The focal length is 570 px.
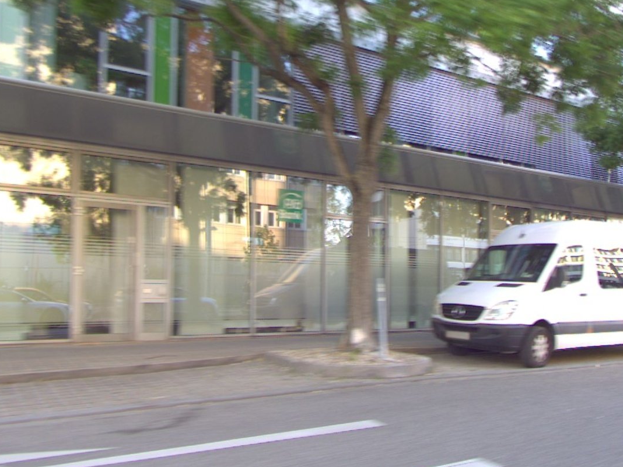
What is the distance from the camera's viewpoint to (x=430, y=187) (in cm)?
1543

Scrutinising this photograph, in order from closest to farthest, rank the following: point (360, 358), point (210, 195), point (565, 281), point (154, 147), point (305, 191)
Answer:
point (360, 358) < point (565, 281) < point (154, 147) < point (210, 195) < point (305, 191)

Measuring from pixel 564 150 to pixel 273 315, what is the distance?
1103cm

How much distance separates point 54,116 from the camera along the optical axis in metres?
9.77

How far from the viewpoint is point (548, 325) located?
9932 millimetres

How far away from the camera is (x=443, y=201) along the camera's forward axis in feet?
52.1

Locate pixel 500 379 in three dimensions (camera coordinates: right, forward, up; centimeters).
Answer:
(264, 796, -197)

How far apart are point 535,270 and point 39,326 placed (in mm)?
9462

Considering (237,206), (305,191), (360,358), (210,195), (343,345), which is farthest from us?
(237,206)

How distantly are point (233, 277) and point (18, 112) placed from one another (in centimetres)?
505

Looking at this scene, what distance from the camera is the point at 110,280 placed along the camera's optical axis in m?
11.1

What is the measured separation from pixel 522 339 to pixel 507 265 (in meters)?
2.68

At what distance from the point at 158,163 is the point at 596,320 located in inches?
355

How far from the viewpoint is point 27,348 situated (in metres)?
9.15

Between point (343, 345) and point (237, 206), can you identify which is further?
point (237, 206)

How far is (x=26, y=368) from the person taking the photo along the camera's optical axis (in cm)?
751

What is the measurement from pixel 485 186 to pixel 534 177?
1.24 metres

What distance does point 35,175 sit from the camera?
1249 cm

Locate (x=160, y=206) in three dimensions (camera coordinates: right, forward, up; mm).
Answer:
(-3136, 11898, 542)

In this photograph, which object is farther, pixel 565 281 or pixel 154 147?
pixel 154 147

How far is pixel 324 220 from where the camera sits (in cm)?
1395

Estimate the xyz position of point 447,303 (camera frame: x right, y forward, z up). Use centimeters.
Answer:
(244, 1035, -122)

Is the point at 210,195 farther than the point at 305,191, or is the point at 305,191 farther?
the point at 305,191
